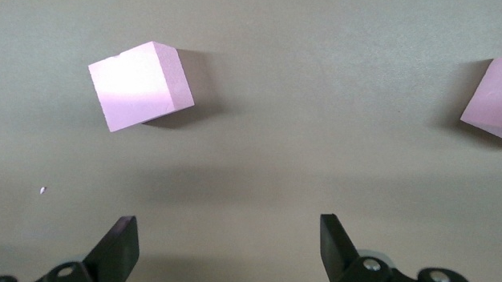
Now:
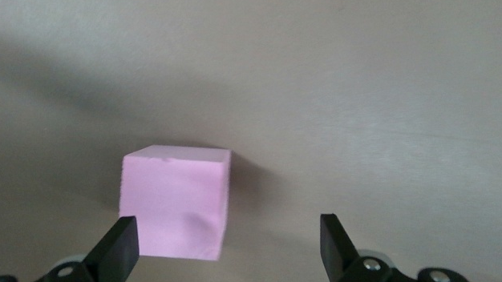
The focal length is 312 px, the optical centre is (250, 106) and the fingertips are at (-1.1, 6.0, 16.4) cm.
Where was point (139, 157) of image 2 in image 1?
[98, 61]
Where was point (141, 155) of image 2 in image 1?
[100, 60]
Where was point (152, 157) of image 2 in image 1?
[107, 57]
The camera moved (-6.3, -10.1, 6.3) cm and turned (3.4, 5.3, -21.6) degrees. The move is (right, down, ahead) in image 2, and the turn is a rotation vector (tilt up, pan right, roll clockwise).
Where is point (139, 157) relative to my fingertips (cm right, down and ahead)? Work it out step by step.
In image 1: (98, 61)
Lens distortion: small
Corrected for the turn = (98, 61) rotated by (-3.4, -5.3, 21.6) degrees = (89, 18)
Parallax in y = 18 − 157 = -139 px
Pixels from centre = 18 − 106 = -88 px
Depth = (focal length × move down − pixels from centre × move ahead) / parallax = (312 × (-10.1) − (-88) × 6.3) / (-139) = (-3151.2 − (-554.4)) / (-139) = -2596.8 / (-139) = 18.7 cm
Right of the camera = (x − centre x) × depth / focal length = (139 − 250) × 18.7 / 312 = -6.7 cm
Down from the camera = (y − centre y) × depth / focal length = (157 − 106) × 18.7 / 312 = 3.1 cm
From the fingertips = (right, down, depth) − fingertips = (-6.7, 3.1, 18.7) − (-1.1, 6.0, 16.4) = (-5.6, -2.9, 2.3) cm
Between the fingers? no
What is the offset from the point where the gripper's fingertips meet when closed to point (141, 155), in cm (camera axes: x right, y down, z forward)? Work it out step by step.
In image 1: (100, 60)
Lens distortion: small
Corrected for the turn = (100, 60) rotated by (-3.4, -5.3, 21.6) degrees = (91, 18)
Parallax in y = 18 − 155 = -137 px
Pixels from centre = 18 − 106 = -88 px
Depth = (focal length × move down − pixels from centre × move ahead) / parallax = (312 × (-10.1) − (-88) × 6.3) / (-137) = (-3151.2 − (-554.4)) / (-137) = -2596.8 / (-137) = 19.0 cm
Right of the camera = (x − centre x) × depth / focal length = (141 − 250) × 19.0 / 312 = -6.6 cm
Down from the camera = (y − centre y) × depth / focal length = (155 − 106) × 19.0 / 312 = 3.0 cm
From the fingertips = (right, down, depth) − fingertips = (-6.6, 3.0, 19.0) − (-1.1, 6.0, 16.4) = (-5.5, -3.0, 2.6) cm
Between the fingers? no
